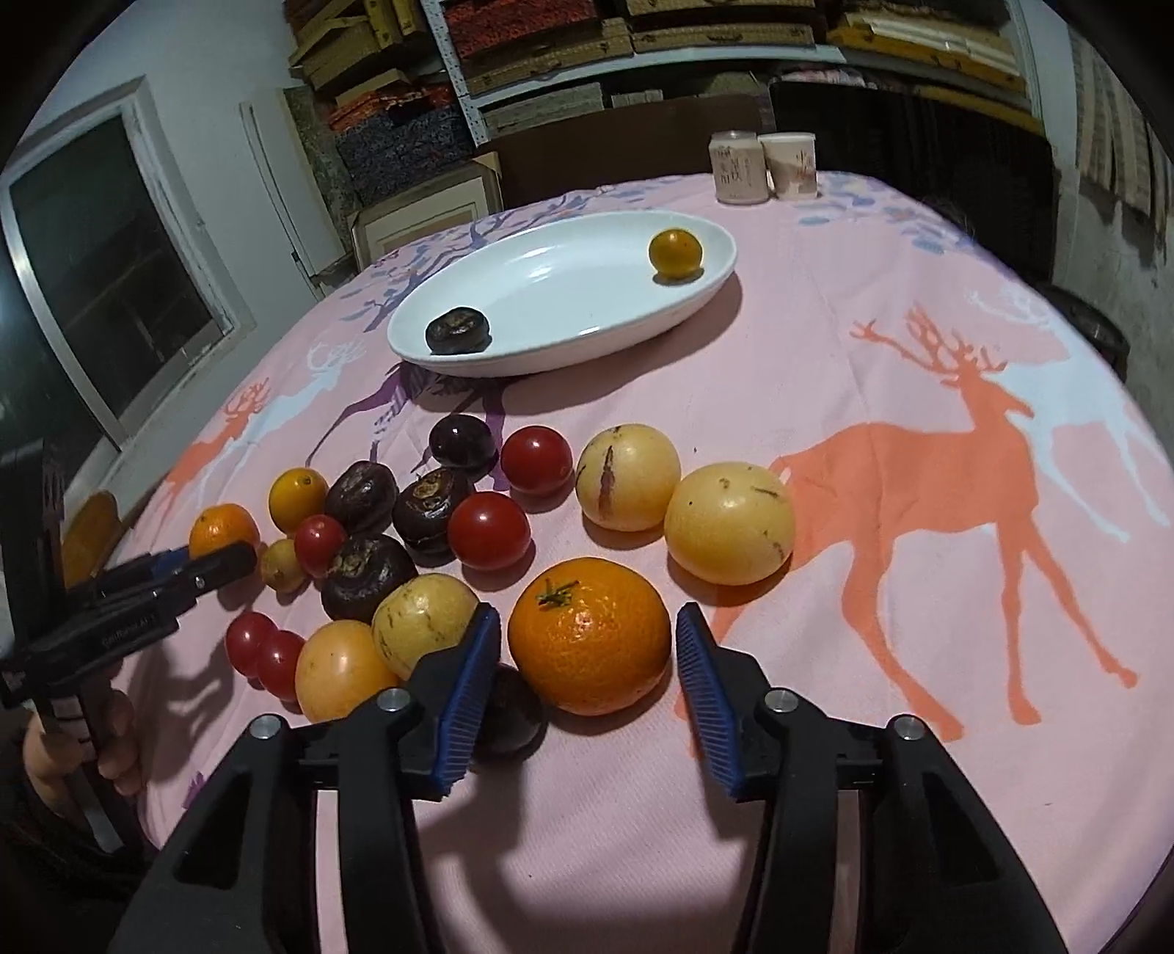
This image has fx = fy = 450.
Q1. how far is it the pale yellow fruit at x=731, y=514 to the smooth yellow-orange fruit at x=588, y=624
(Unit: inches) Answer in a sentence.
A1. The distance of the pale yellow fruit at x=731, y=514 from the smooth yellow-orange fruit at x=588, y=624 is about 2.1 inches.

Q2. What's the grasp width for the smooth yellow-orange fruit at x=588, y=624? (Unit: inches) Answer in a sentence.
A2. The real-world width of the smooth yellow-orange fruit at x=588, y=624 is close to 1.7 inches.

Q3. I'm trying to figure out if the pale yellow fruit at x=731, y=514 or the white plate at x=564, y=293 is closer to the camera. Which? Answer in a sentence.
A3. In the depth comparison of the pale yellow fruit at x=731, y=514 and the white plate at x=564, y=293, the closer one is the pale yellow fruit.

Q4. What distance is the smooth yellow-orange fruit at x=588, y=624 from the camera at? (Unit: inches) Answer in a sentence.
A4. The camera sees the smooth yellow-orange fruit at x=588, y=624 at a depth of 4.3 inches.

